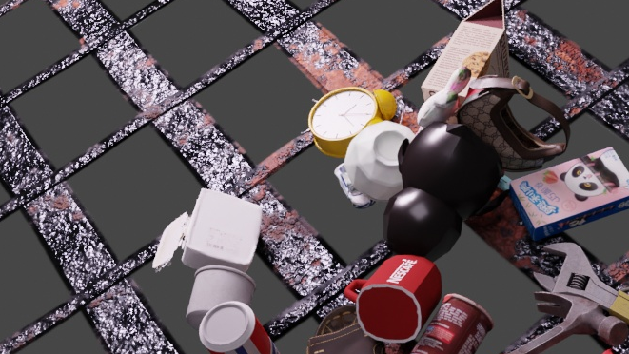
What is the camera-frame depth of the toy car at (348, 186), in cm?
127.1
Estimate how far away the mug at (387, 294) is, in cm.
110.0
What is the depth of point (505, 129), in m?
1.15
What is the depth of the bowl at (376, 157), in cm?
123.3
